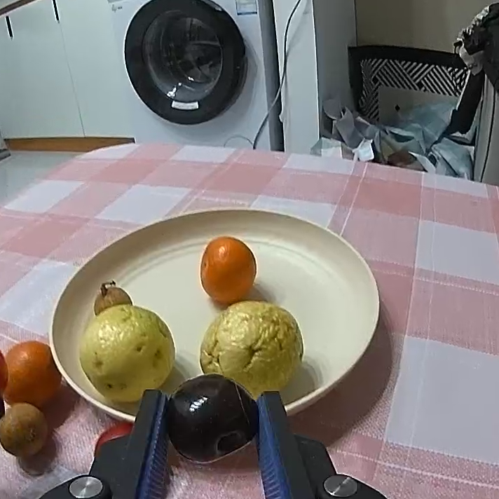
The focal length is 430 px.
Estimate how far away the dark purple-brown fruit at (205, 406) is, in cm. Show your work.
Physical span ≈ 2.3 cm
Opposite edges: (192, 379), (228, 454)
Apparent span = √((228 - 192)² + (454 - 379)²) = 83 px
Distance = focal length · physical span / apparent span = 430 · 2.3 / 83 = 11.9 cm
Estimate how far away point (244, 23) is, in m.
1.13
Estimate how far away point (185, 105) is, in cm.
139.1
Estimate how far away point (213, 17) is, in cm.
114.1
